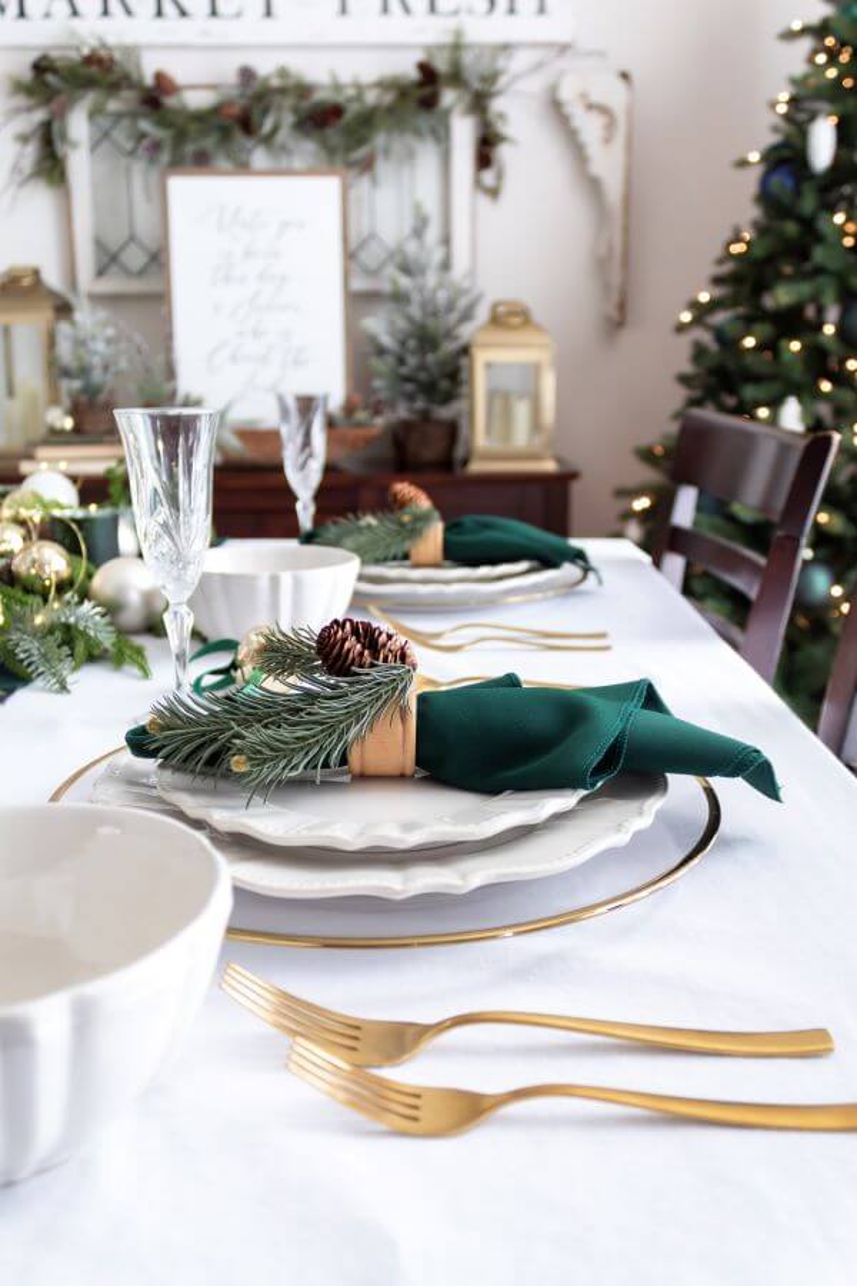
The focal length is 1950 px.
Say the depth of the white salad plate at <409, 866>.
A. 1322 millimeters B. 930 millimeters C. 460 millimeters D. 654 millimeters
Answer:
B
Give the depth of the gold rimmed charger plate at <466, 935> relative to the camera.
A. 546 millimeters B. 891 millimeters C. 1454 millimeters
Answer:
B
Of the two, the evergreen garland at <260, 110> and the dark green napkin at <560, 738>, which one is farther back?
A. the evergreen garland B. the dark green napkin
Answer:
A
Which sits closer to the camera, the point at <620, 45> or the point at <109, 1078>, in this frame?
A. the point at <109, 1078> B. the point at <620, 45>
Answer:
A
